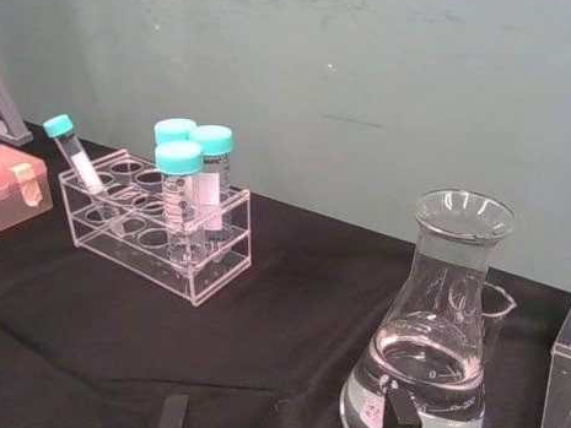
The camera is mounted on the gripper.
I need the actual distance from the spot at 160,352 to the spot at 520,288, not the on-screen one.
0.300 m

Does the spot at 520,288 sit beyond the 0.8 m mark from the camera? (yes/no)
no

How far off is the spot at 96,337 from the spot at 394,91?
0.620 m

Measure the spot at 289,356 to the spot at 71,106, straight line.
1.167 m

